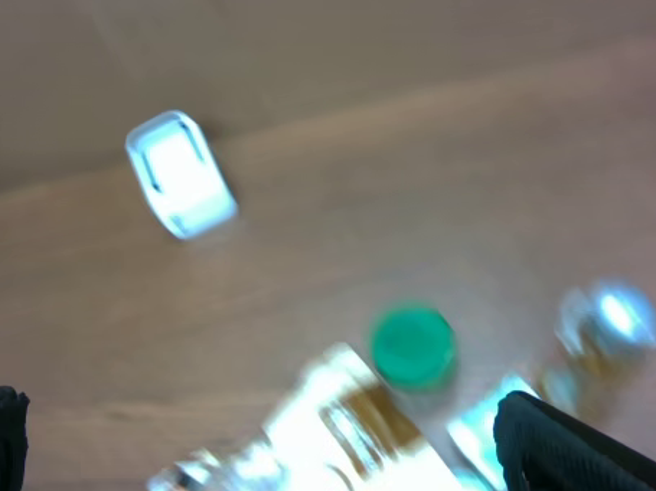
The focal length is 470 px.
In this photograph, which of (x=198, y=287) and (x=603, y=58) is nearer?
(x=198, y=287)

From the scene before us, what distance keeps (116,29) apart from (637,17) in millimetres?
596

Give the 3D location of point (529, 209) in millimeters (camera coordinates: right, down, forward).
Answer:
(202, -37, 500)

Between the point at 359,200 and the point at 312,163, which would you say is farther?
the point at 312,163

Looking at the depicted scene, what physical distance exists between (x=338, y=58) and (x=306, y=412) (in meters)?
0.41

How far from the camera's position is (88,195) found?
669 millimetres

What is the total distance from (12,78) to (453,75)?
56.9cm

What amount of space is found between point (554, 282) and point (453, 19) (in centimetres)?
31.3

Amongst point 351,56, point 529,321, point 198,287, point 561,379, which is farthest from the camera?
point 351,56

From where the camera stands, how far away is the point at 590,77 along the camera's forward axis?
0.57m

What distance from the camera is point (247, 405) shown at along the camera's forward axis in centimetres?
45.5

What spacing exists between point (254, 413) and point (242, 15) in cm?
43.2

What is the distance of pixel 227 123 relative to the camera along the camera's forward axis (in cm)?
65.2

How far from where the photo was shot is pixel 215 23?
0.52 metres

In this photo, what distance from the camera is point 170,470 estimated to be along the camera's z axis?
1.437 ft

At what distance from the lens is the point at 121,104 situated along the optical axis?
1.996 ft

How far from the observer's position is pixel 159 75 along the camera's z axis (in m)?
0.57

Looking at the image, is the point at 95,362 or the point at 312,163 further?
the point at 312,163

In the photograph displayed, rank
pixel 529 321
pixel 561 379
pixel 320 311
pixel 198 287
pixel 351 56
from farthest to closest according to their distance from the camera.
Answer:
pixel 351 56
pixel 198 287
pixel 320 311
pixel 529 321
pixel 561 379

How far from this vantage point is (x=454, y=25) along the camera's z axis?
1.814ft

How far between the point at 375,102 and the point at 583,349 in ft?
1.38

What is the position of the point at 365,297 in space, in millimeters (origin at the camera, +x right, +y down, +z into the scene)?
(36, 53, 488)

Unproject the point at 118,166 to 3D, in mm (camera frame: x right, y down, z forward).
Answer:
(-322, -122, 684)
